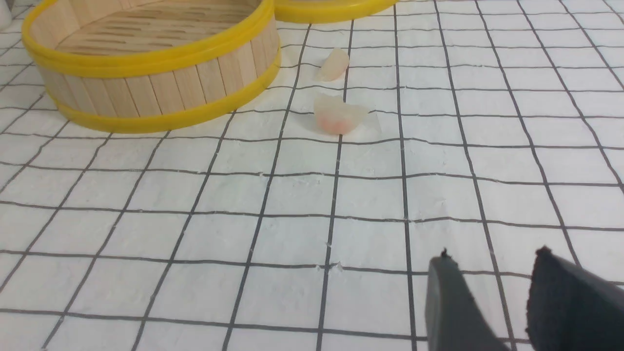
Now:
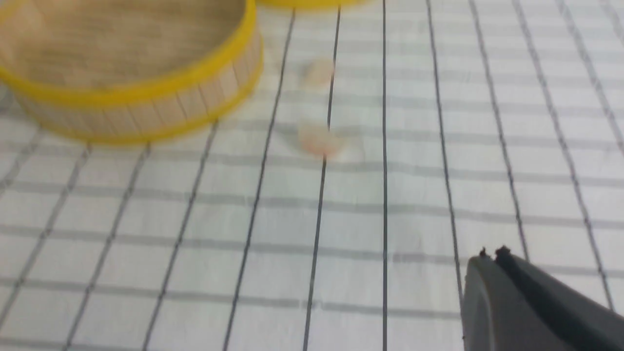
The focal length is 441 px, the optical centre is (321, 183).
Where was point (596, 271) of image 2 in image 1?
out of view
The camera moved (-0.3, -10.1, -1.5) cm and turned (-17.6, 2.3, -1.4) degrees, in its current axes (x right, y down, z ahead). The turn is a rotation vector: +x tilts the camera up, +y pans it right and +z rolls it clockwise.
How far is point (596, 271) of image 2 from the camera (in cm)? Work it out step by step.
Match in image 1: out of view, so can't triangulate
Depth by eye ≈ 28.3 cm
